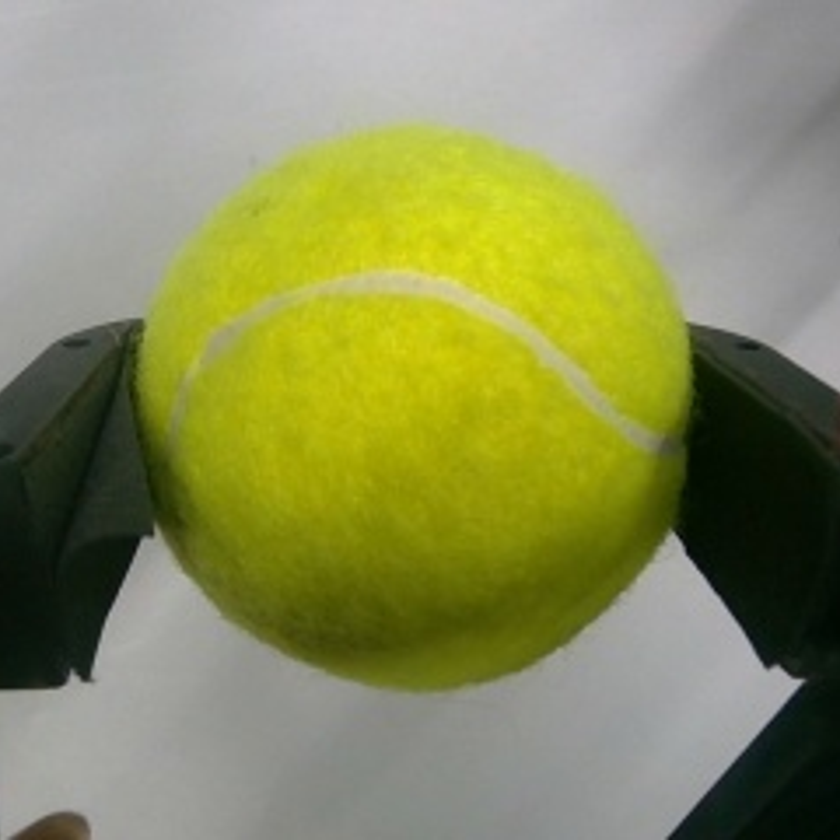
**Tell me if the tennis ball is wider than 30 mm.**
yes

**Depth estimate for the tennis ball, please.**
77 mm

